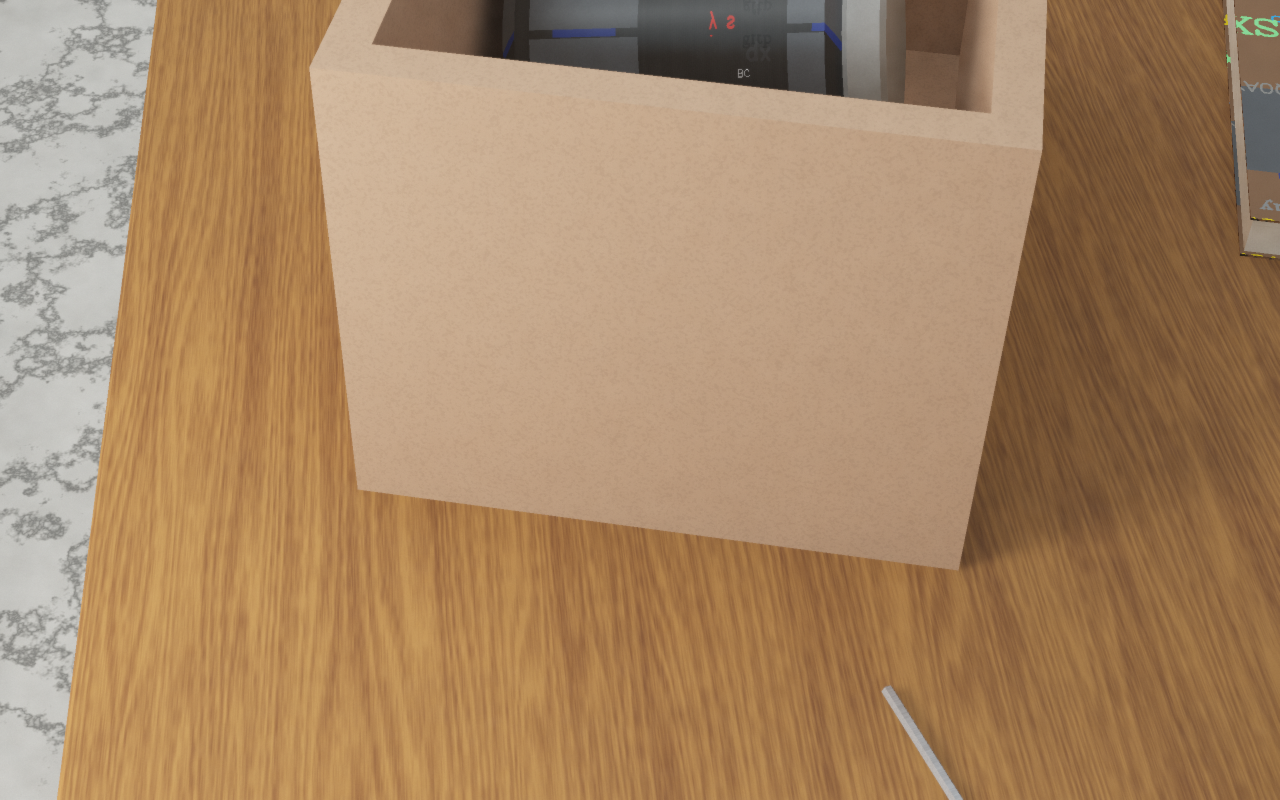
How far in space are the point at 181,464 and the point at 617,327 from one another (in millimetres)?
172

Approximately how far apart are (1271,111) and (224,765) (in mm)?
483

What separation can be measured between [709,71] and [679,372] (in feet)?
0.411

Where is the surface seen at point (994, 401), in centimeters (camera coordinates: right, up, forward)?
(12.5, -0.1, 70.9)

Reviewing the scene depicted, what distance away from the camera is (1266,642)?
2.079ft

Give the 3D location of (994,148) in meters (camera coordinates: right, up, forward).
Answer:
(0.094, 0.067, 0.535)

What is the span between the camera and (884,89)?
678 mm

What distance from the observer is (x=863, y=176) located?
54.9cm

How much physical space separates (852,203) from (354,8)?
152 mm

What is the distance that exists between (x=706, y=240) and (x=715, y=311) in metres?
0.027

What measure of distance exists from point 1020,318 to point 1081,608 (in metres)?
0.138

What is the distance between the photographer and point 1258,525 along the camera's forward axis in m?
0.669

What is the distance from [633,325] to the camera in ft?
1.972

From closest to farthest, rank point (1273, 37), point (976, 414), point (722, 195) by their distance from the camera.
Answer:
1. point (722, 195)
2. point (976, 414)
3. point (1273, 37)

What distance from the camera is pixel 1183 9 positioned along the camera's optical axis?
88.8 centimetres

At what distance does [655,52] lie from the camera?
26.92 inches

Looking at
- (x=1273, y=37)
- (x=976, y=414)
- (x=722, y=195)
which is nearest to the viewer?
(x=722, y=195)

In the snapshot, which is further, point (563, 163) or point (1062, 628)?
point (1062, 628)

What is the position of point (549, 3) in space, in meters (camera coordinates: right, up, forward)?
(-0.031, 0.136, 0.692)

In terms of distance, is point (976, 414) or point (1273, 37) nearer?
point (976, 414)

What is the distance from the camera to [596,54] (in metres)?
0.688

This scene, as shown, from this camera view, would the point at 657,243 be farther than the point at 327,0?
No

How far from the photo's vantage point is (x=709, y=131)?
1.794ft
